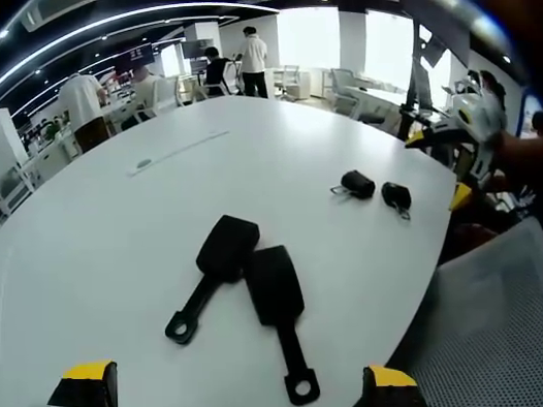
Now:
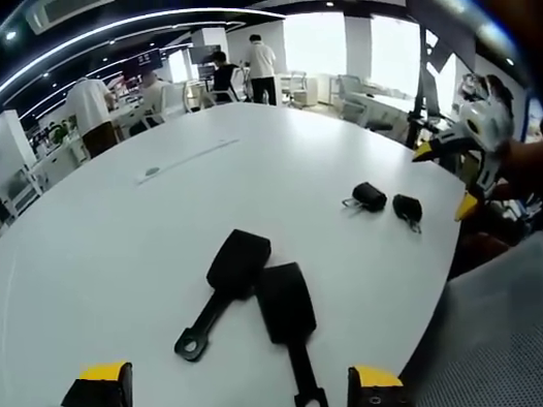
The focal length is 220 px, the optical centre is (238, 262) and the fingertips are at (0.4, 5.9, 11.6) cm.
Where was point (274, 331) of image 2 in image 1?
[262, 313]
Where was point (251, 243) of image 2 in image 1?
[239, 228]
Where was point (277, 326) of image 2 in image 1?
[265, 309]
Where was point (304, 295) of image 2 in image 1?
[292, 277]
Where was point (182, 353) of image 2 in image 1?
[173, 337]
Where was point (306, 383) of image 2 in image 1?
[295, 364]
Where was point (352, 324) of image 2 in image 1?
[341, 308]
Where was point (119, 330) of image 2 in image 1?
[111, 318]
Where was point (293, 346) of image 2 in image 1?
[282, 328]
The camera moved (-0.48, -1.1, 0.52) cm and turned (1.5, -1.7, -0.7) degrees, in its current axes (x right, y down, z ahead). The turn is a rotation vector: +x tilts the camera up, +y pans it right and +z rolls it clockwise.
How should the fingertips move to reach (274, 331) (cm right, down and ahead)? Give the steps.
Match in image 1: (262, 313)
Lens distortion: too large to triangulate
Depth ≈ 19.9 cm
Right of the camera ≈ 3.4 cm
Down from the camera ≈ 6.5 cm
From the fingertips = (right, down, depth) − fingertips = (3.4, 6.5, 19.9) − (0.4, 5.9, 11.6) = (3.0, 0.6, 8.3) cm
Between the fingers? no
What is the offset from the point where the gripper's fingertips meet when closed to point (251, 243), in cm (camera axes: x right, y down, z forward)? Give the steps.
Match in image 1: (239, 228)
Lens distortion: small
Corrected for the turn = (239, 228) rotated by (-1.5, 1.7, 0.7) degrees = (246, 234)
Parallax in y = 234 − 243 = -9 px, too small to triangulate
Depth ≈ 25.4 cm
Right of the camera = (x − centre x) × depth ÷ focal length = (251 − 238) × 25.4 ÷ 220 = 1.5 cm
Down from the camera = (y − centre y) × depth ÷ focal length = (243 − 262) × 25.4 ÷ 220 = -2.2 cm
From the fingertips = (right, down, depth) − fingertips = (1.5, -2.2, 25.4) − (0.4, 5.9, 11.6) = (1.1, -8.1, 13.8) cm
Between the fingers? no
